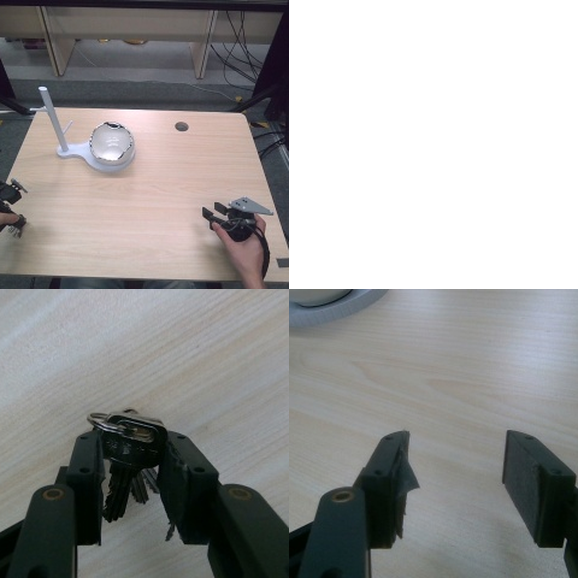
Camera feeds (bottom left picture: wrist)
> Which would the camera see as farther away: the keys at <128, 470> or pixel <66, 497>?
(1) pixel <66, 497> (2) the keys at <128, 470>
2
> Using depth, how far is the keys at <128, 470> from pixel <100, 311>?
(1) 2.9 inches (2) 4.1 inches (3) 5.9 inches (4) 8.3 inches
1
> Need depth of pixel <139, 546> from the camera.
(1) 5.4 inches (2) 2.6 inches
1
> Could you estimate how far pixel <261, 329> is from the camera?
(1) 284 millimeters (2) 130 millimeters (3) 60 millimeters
2
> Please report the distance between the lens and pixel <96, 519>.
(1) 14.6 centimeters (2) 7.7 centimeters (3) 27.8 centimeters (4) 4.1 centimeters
2
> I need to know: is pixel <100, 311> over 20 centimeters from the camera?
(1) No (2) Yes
1
